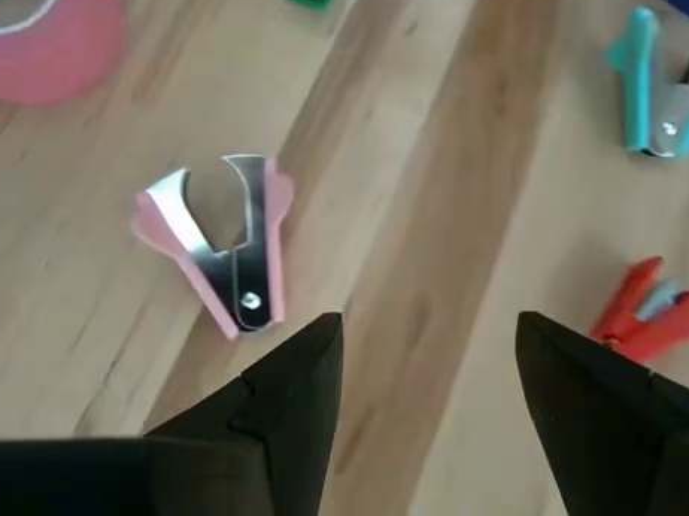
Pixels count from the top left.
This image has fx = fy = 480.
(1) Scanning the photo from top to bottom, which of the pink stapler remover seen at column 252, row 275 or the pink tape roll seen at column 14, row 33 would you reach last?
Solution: the pink stapler remover
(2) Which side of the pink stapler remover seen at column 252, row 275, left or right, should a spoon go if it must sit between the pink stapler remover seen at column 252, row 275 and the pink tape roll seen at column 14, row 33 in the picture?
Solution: left
